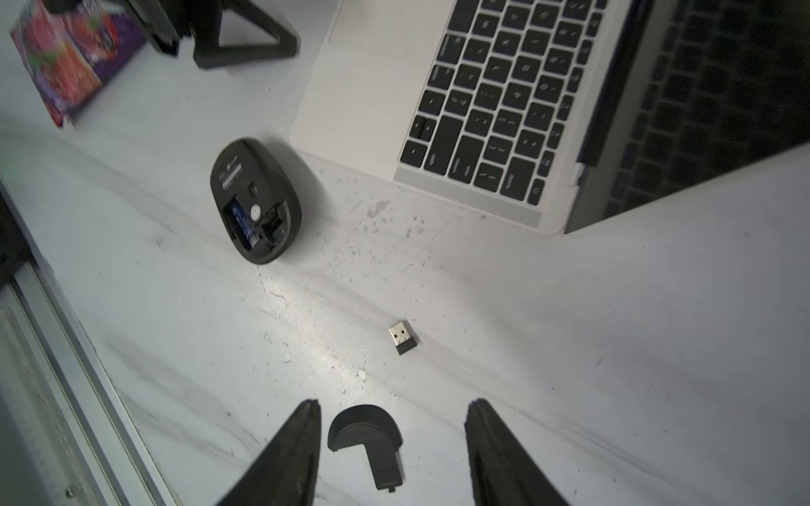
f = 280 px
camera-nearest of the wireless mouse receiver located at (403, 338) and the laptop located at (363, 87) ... The wireless mouse receiver
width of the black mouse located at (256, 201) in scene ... 0.063 meters
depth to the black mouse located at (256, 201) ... 0.214 meters
